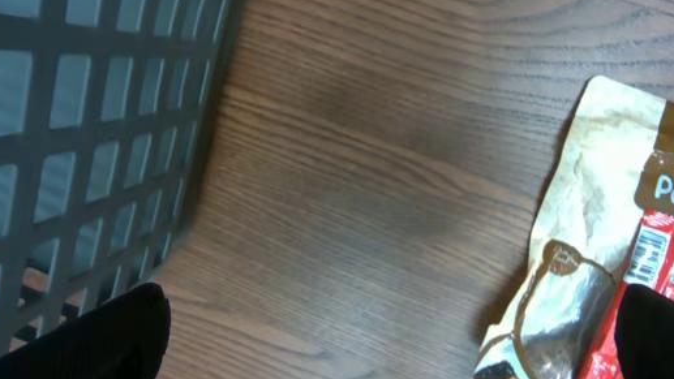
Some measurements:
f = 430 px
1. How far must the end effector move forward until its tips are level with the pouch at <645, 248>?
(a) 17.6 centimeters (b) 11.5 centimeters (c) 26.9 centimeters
b
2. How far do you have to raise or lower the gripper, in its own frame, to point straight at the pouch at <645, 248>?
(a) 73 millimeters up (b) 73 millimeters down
b
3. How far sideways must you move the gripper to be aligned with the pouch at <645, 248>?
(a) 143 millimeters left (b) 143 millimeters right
b
